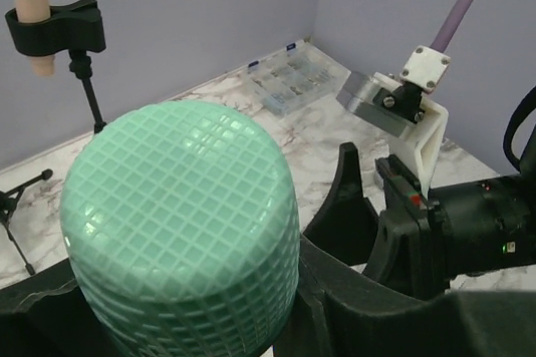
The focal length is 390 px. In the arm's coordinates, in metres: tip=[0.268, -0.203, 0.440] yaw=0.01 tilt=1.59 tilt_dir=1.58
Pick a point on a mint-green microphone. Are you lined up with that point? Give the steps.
Mint-green microphone: at (179, 215)
Where the gripper would land, going straight down: below the picture
Gap right in the picture ≈ -0.004 m
Gap up in the picture ≈ -0.044 m, after correcting for the viewing angle (in raw pixels, the point is above the landing spot)
Picture right, in the arm's axes = (cos(yaw), sin(yaw)) = (cos(0.01), sin(0.01)) = (1.000, 0.010)
Picture up, in the arm's axes = (-sin(yaw), cos(yaw)) = (-0.010, 1.000)
Move = gap right · picture right + gap up · picture up = -0.004 · (1.000, 0.010) + (-0.044) · (-0.010, 1.000) = (-0.004, -0.044) m
New position = tip + move = (0.268, -0.203) + (-0.004, -0.044) = (0.264, -0.247) m
Distance to move = √((-0.004)² + (-0.044)²) = 0.044 m
Lined up (within 0.02 m)? 0.044 ≥ 0.02, so no
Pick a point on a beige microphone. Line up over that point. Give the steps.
Beige microphone: at (36, 2)
Where the gripper would land, going straight down: below the picture
Gap right in the picture ≈ -0.183 m
Gap up in the picture ≈ 0.310 m
Picture right, in the arm's axes = (cos(yaw), sin(yaw)) = (cos(0.01), sin(0.01)) = (1.000, 0.010)
Picture up, in the arm's axes = (-sin(yaw), cos(yaw)) = (-0.010, 1.000)
Move = gap right · picture right + gap up · picture up = -0.183 · (1.000, 0.010) + 0.310 · (-0.010, 1.000) = (-0.186, 0.308) m
New position = tip + move = (0.268, -0.203) + (-0.186, 0.308) = (0.082, 0.105) m
Distance to move = √((-0.186)² + 0.308²) = 0.360 m
Lined up before the move (within 0.02 m)? 0.360 ≥ 0.02, so no
